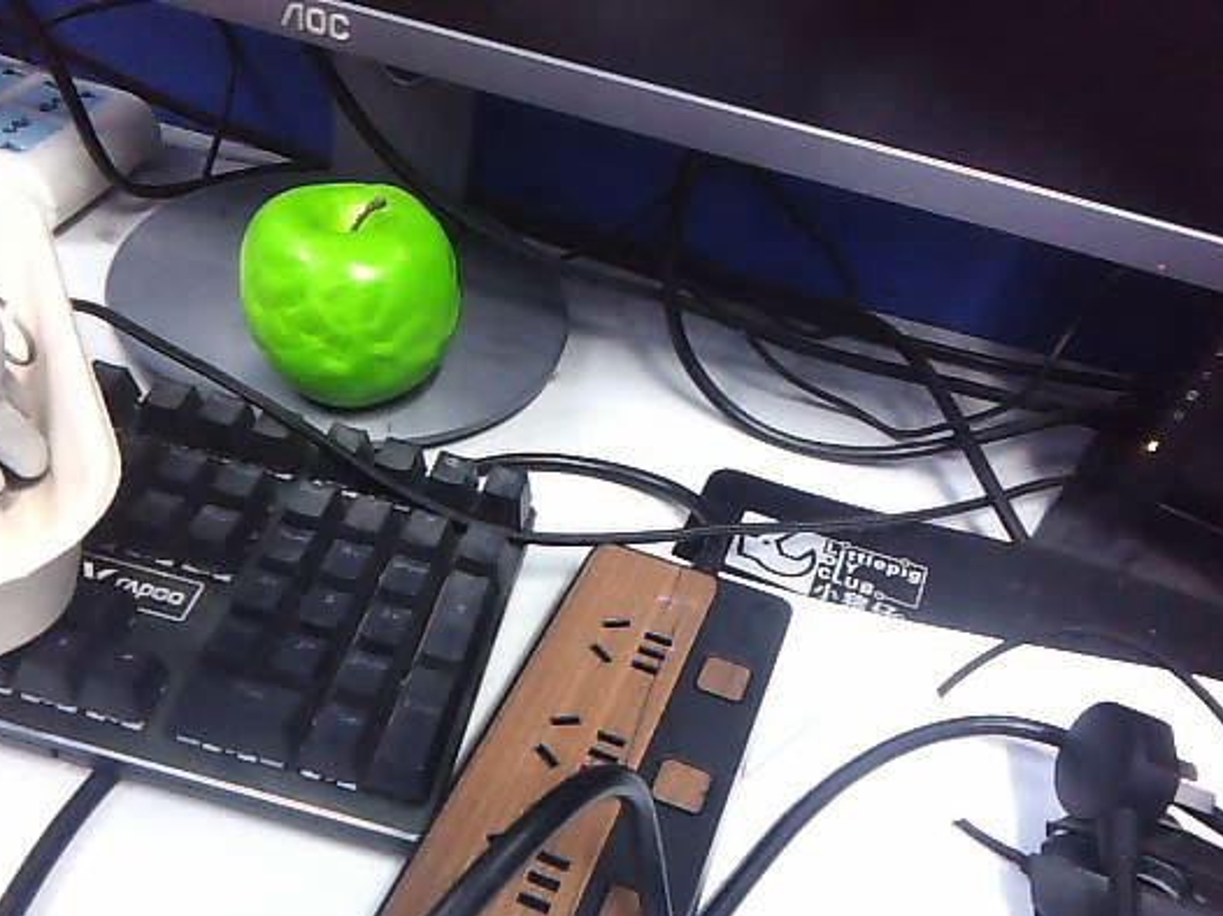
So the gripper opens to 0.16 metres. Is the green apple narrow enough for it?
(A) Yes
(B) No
A
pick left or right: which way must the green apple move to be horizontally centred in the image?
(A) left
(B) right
B
